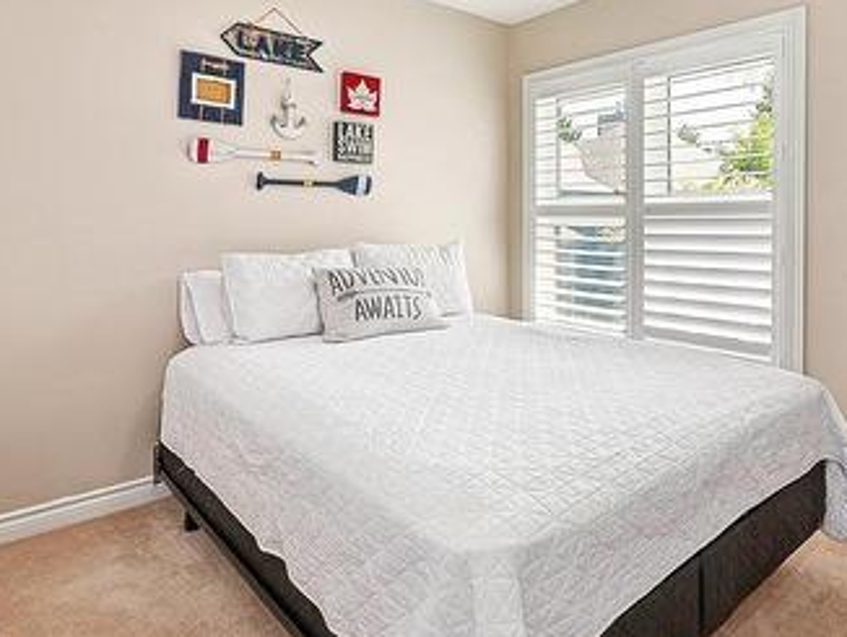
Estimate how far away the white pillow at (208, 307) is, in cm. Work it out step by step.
Edges: (197, 270), (208, 345)
Physical size ≈ 31.0 cm
Size in pixels = √((208 − 197)² + (345 − 270)²) = 76 px
Focal length ≈ 610 px
Distance from the camera = focal length × physical size / size in pixels = 610 × 31.0 / 76 = 248.8 cm
